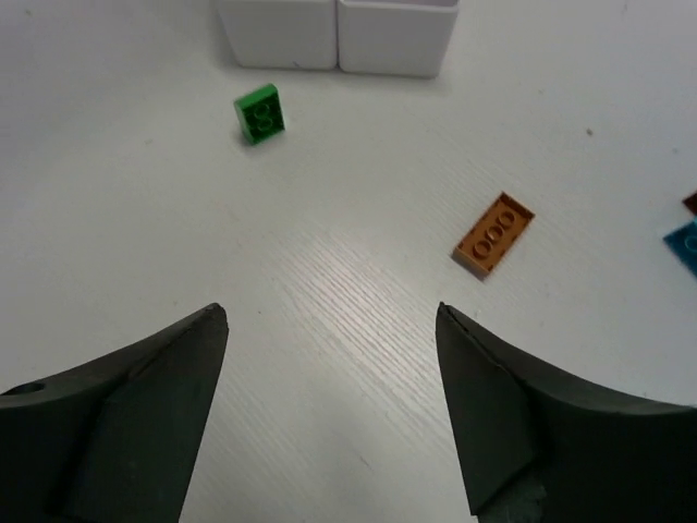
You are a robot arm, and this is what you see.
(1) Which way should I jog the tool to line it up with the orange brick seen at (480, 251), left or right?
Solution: Right
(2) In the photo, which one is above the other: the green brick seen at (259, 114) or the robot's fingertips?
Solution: The green brick seen at (259, 114)
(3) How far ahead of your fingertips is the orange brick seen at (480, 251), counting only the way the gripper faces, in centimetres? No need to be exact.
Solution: Approximately 13 cm
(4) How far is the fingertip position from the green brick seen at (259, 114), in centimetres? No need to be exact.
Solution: Approximately 24 cm
